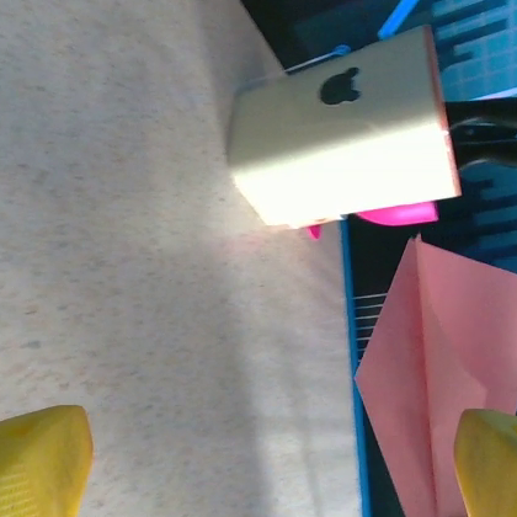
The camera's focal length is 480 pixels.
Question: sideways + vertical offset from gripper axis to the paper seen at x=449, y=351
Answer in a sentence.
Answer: Go 10.3 centimeters to the right and 10.1 centimeters down.

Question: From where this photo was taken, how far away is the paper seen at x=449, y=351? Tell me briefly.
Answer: Approximately 27.6 centimeters.

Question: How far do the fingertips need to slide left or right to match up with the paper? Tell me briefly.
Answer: Just about 10.3 centimeters to the right.

